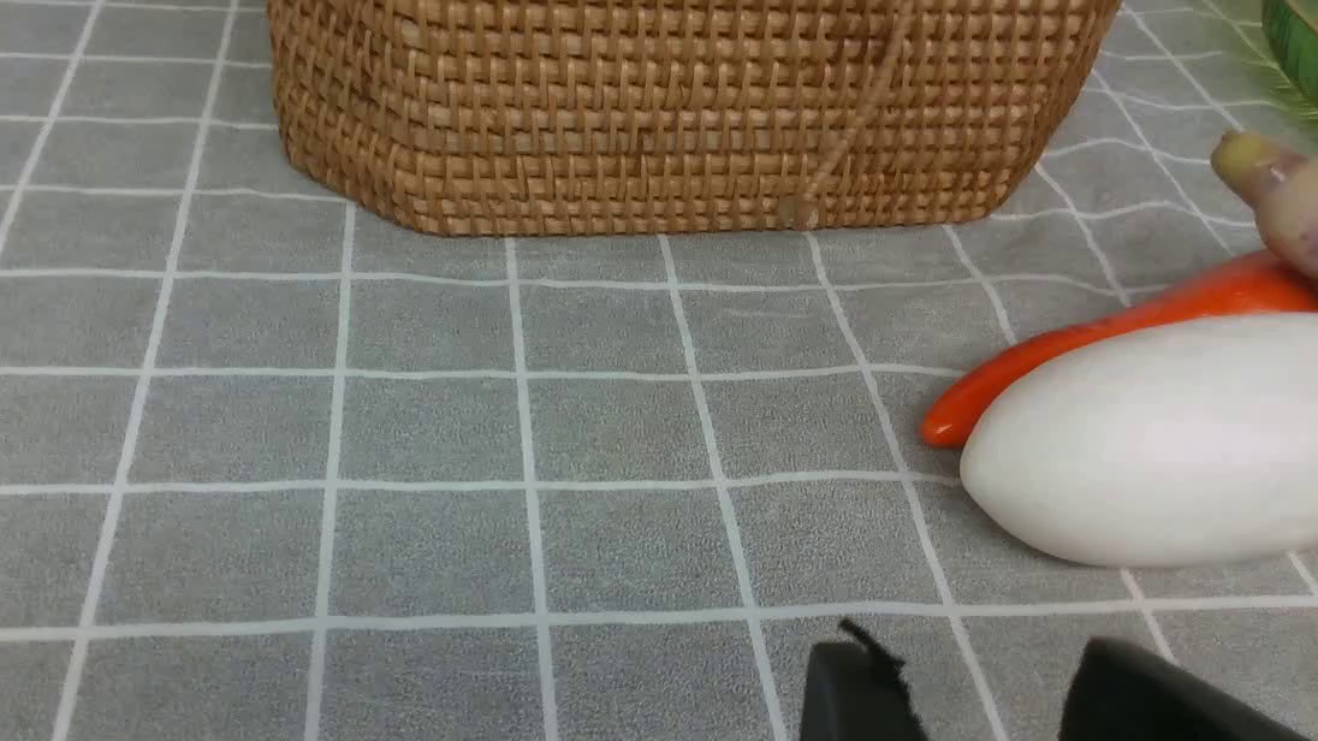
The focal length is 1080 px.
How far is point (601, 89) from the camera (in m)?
0.302
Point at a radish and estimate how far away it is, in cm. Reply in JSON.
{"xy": [1150, 439], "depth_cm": 23.6}
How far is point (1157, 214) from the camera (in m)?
0.375
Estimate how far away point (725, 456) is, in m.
0.280
